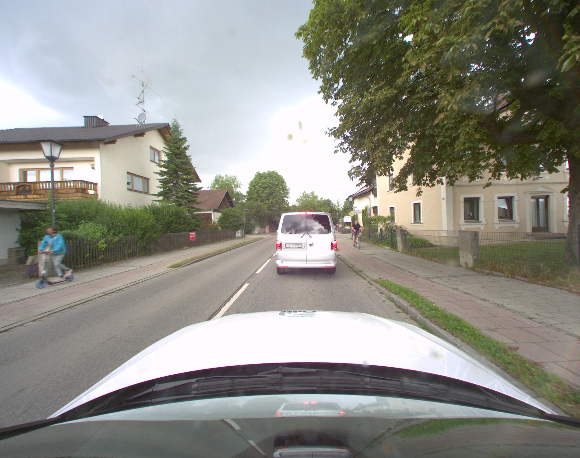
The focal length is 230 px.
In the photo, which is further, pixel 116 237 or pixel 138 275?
pixel 116 237

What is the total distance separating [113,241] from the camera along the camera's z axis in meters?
9.46

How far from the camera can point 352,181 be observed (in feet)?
27.0

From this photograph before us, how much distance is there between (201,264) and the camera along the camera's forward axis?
9.67 metres

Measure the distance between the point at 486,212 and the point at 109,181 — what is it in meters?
23.1

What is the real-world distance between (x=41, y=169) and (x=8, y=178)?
6.65 ft

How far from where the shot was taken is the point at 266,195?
50.2 meters

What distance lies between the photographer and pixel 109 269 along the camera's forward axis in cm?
829

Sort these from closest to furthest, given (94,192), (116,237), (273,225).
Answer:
(116,237)
(94,192)
(273,225)

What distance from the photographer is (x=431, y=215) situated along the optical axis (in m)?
13.9

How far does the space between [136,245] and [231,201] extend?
38.5m

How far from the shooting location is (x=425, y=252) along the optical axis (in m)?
9.82

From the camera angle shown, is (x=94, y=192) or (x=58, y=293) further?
(x=94, y=192)

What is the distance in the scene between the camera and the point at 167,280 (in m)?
6.72

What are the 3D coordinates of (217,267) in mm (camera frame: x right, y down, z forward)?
(-2716, 1438, 8599)

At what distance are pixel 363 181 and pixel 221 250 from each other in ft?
30.8

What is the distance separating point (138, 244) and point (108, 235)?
1.21 m

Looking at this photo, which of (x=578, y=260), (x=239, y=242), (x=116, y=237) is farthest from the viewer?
(x=239, y=242)

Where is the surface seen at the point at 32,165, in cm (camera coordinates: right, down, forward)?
(-1673, -407, 1495)

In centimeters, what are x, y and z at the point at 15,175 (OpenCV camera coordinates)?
(-1785, -343, 1504)

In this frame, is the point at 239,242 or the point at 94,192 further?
the point at 239,242

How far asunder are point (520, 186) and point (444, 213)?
457 cm

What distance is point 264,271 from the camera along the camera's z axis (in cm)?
766
